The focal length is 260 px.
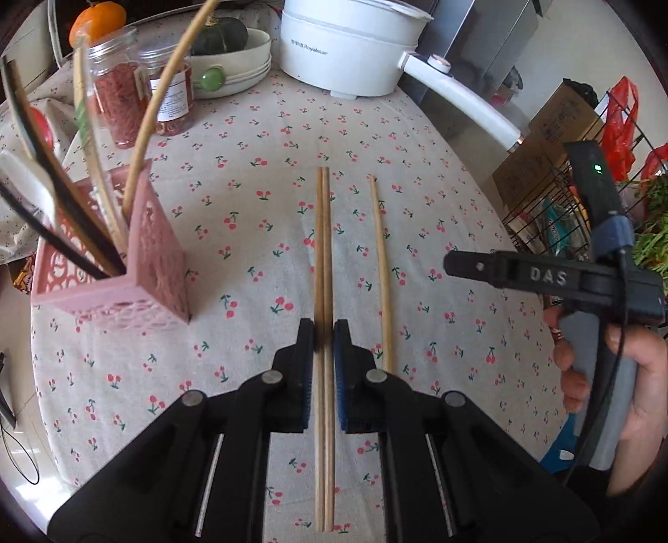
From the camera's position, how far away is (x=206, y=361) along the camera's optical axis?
164 mm

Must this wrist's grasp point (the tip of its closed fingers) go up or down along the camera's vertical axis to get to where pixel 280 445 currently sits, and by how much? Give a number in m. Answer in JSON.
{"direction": "down", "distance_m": 0.096}

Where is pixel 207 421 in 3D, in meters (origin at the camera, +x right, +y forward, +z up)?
(-0.034, 0.060, -0.047)

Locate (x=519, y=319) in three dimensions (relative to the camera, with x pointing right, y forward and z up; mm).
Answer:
(232, 233, -68)

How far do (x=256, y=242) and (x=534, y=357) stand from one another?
0.337 meters

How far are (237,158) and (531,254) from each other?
270 millimetres

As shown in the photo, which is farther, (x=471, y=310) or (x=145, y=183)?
(x=471, y=310)

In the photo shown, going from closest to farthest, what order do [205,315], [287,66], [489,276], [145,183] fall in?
[145,183] < [489,276] < [205,315] < [287,66]

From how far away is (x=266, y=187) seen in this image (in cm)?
23.9

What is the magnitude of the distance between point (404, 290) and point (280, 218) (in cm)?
13.0

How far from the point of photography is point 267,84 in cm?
31.9

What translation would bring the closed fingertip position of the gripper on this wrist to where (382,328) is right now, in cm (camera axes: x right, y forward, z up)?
(4.9, 7.2, -1.9)

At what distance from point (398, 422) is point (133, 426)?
7.73 inches

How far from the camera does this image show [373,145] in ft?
0.997

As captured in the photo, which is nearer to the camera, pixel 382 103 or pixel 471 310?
pixel 471 310

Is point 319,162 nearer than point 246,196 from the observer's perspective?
No

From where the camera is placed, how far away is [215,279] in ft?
0.630

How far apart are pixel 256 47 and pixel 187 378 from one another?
371 mm

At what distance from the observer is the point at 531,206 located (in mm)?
378

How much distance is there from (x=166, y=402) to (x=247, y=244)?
145 mm

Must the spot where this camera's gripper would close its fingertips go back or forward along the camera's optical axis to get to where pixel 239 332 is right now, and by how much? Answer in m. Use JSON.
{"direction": "forward", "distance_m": 0.049}

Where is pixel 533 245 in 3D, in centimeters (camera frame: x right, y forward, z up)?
(37.9, 34.5, 3.0)

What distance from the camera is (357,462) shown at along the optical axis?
0.151 m

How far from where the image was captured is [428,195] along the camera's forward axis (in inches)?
11.27

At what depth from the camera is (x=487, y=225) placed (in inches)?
11.34

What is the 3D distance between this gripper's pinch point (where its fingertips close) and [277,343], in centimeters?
6.6

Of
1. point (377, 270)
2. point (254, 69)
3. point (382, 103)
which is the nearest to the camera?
point (377, 270)
